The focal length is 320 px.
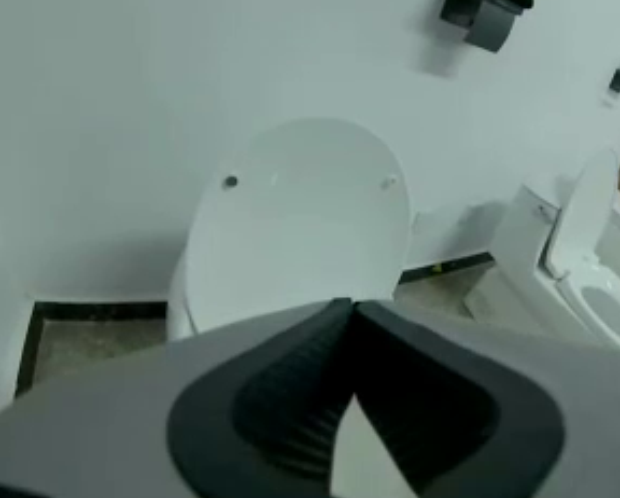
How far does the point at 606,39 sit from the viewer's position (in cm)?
81.8

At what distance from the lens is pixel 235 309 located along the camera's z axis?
537mm

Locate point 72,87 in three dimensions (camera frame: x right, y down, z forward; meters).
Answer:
(-0.477, -0.277, 0.518)

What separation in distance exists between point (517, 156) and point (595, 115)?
600mm

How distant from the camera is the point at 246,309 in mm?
546

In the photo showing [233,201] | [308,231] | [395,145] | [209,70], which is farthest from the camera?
[395,145]

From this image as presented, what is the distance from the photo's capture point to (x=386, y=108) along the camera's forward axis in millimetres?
759

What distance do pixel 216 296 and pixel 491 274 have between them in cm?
113.0

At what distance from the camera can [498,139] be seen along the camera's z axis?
3.218ft

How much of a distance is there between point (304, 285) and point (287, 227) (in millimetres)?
121

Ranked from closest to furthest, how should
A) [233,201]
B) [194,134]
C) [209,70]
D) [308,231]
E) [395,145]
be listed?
[233,201]
[308,231]
[209,70]
[194,134]
[395,145]

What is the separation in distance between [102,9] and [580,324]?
141.9 cm

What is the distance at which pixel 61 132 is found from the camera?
1.884 ft

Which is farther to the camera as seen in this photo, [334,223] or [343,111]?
[343,111]

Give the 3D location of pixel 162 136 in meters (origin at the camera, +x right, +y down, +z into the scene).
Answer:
(-0.322, -0.223, 0.649)

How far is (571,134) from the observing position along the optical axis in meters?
1.14

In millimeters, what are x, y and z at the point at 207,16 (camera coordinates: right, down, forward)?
(-208, -418, 497)

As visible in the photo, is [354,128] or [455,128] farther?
[455,128]

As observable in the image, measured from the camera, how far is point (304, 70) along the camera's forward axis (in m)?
0.63

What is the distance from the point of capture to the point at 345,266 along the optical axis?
1.891ft

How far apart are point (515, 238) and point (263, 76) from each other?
3.213ft

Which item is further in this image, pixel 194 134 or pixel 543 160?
pixel 543 160

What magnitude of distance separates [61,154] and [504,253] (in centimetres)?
133.8
